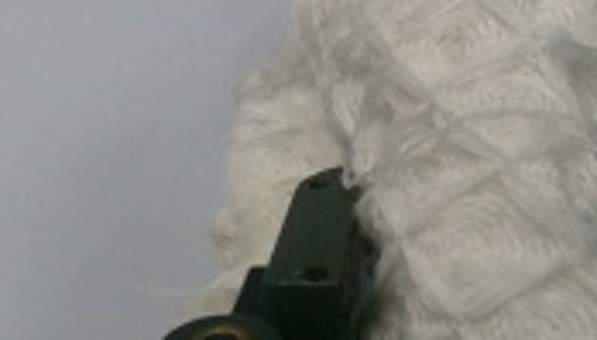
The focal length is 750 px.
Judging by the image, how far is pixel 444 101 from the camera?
8.6 centimetres

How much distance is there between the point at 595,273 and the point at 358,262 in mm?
27

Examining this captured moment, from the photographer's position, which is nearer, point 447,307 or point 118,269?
point 447,307

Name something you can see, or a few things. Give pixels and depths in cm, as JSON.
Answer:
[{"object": "cloth", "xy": [499, 255], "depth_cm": 7.3}]

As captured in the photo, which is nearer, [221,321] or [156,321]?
[221,321]

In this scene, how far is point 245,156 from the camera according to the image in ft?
0.39

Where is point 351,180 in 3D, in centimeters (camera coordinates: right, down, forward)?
(0.7, 0.1, 9.6)

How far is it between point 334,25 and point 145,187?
0.492 feet

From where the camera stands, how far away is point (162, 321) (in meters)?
0.21

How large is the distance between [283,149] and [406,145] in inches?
1.30

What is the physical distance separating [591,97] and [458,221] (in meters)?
0.03

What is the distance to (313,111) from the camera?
0.381ft

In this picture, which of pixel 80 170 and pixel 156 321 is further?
pixel 80 170

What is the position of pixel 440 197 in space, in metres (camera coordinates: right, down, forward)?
(0.015, 0.003, 0.079)

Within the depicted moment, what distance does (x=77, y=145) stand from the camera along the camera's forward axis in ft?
0.83

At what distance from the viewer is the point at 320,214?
0.298ft

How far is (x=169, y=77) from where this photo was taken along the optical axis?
0.26 metres

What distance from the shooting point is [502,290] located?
0.07 m
